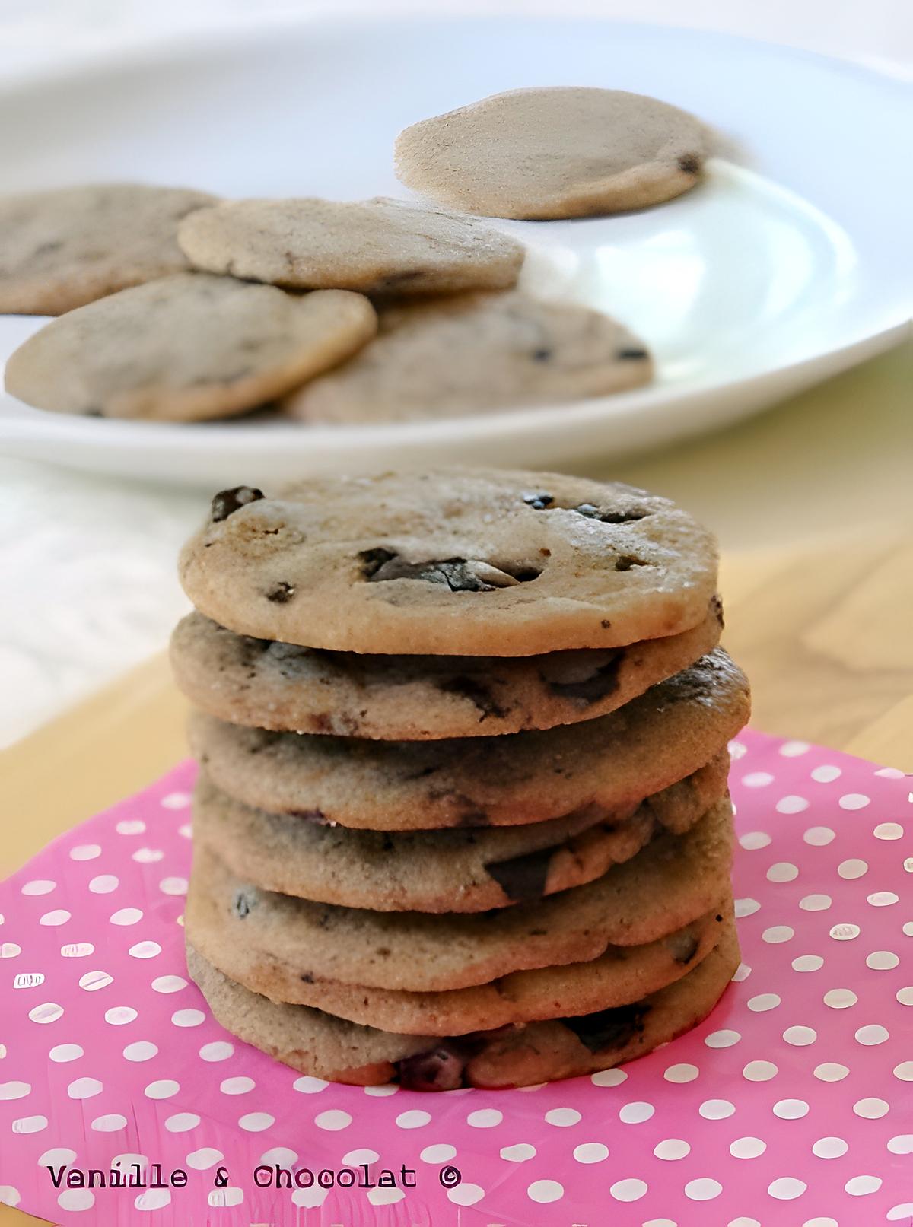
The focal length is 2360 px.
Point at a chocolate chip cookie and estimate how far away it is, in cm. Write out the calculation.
Pixel: (452, 562)
Endpoints: (182, 557), (712, 567)
Apparent size = √((712 − 182)² + (567 − 557)²) = 530 px
Actual size ≈ 6.8 cm
Distance from the camera = focal length × actual size ÷ apparent size = 2360 × 6.8 ÷ 530 = 30.3 cm
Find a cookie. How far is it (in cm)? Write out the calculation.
Pixel: (484, 766)
Endpoints: (218, 786), (744, 722)
Apparent size = √((744 − 218)² + (786 − 722)²) = 530 px
Actual size ≈ 6.9 cm
Distance from the camera = focal length × actual size ÷ apparent size = 2360 × 6.9 ÷ 530 = 30.7 cm
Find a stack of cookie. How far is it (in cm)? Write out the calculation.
Pixel: (456, 774)
Endpoints: (427, 475), (491, 1084)
Apparent size = √((491 − 427)² + (1084 − 475)²) = 612 px
Actual size ≈ 8.1 cm
Distance from the camera = focal length × actual size ÷ apparent size = 2360 × 8.1 ÷ 612 = 31.2 cm
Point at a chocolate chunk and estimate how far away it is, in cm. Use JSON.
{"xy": [609, 1026], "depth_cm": 31.9}
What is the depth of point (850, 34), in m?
0.28
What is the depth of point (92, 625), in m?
0.39
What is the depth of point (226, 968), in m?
0.32
